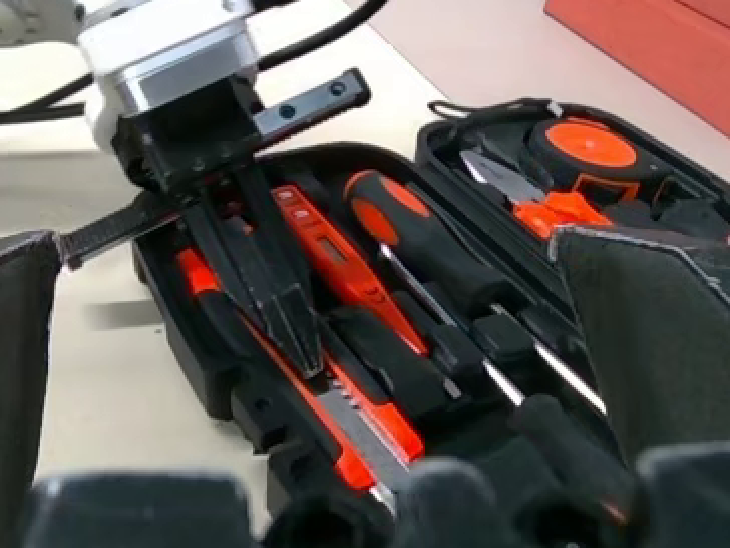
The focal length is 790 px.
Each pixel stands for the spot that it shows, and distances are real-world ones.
Please estimate how far point 223,47 lies from point 452,247.

Around 12.1 cm

Please estimate how far point 498,450 lies from point 115,448.

Around 11.7 cm

Please estimate how far point 370,496 lies from point 241,269.

Around 8.4 cm

whats closer to the camera point 223,47 or point 452,247

Point 223,47

